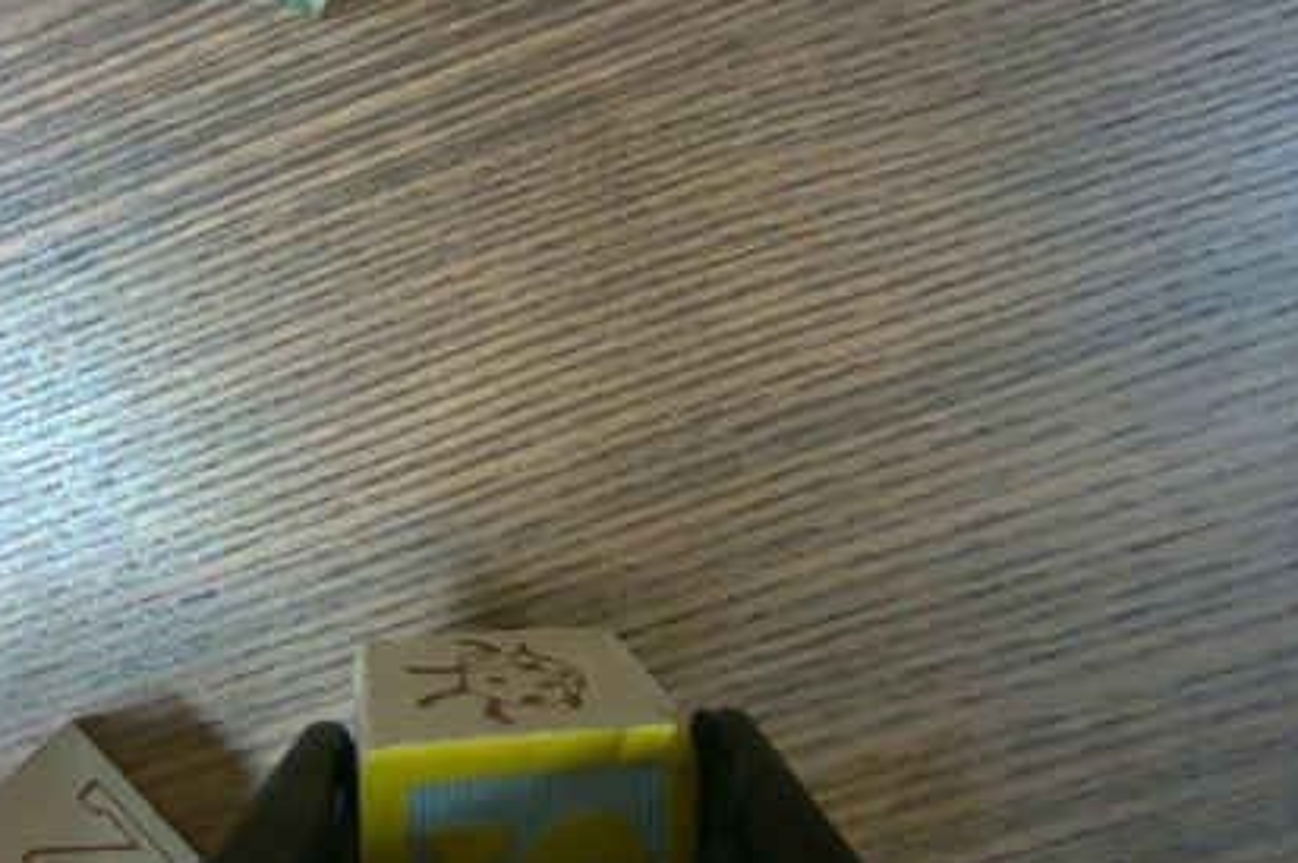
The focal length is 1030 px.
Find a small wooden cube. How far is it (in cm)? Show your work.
Location: (521, 729)
Edge pixels: (360, 803), (691, 803)
Size in pixels = 691 - 360 = 331 px
Physical size: about 2.6 cm
Distance from the camera = focal length * physical size / size in pixels = 1030 * 2.6 / 331 = 8.1 cm
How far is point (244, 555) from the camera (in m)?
0.132
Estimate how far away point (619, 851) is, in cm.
8.2
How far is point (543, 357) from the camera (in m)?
0.128
